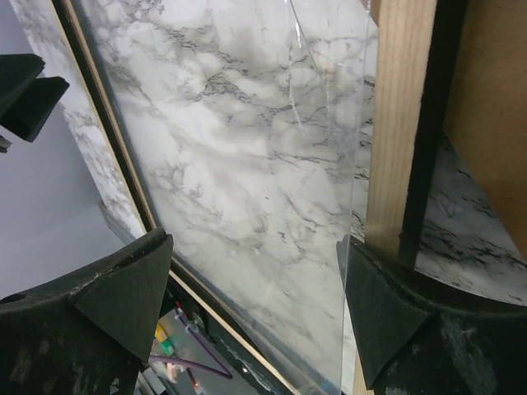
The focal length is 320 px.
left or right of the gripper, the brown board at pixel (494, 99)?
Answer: right
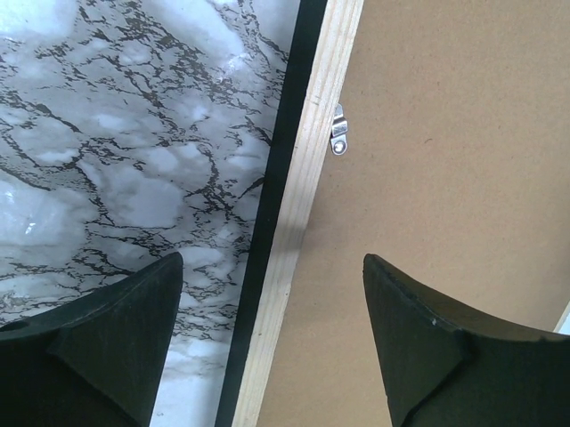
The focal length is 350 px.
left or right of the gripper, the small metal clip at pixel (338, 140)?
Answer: right
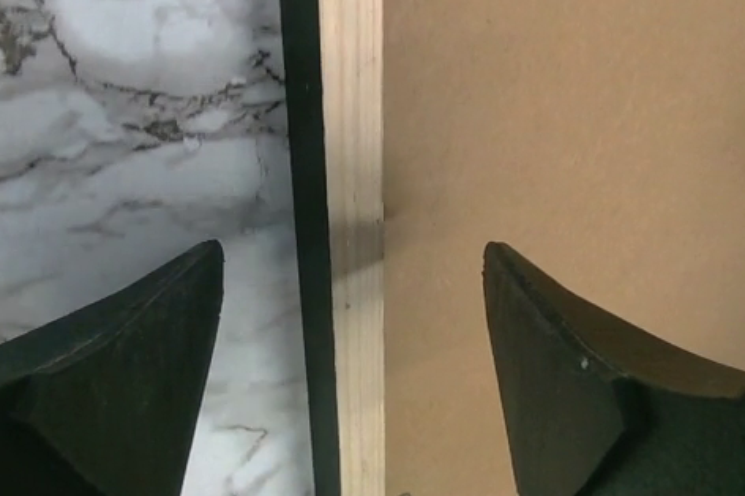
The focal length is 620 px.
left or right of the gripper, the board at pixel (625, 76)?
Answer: right
